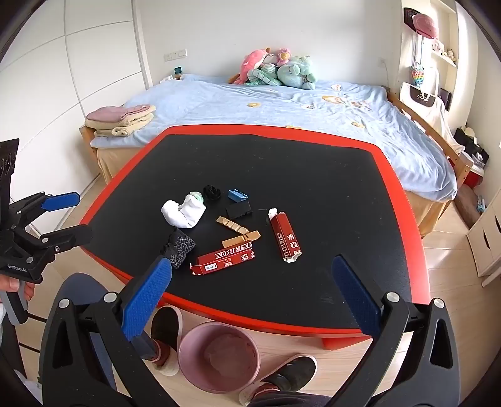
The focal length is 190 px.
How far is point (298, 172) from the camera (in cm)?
40.2
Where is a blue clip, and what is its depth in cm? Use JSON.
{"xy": [235, 195], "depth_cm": 34.5}
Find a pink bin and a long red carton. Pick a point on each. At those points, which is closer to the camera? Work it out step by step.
Pink bin: at (218, 356), depth: about 48.3 cm
Long red carton: at (234, 255), depth: about 26.0 cm
Comparison: 26.0 < 48.3
Closer: long red carton
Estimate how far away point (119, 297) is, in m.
0.064
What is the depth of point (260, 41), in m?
1.167
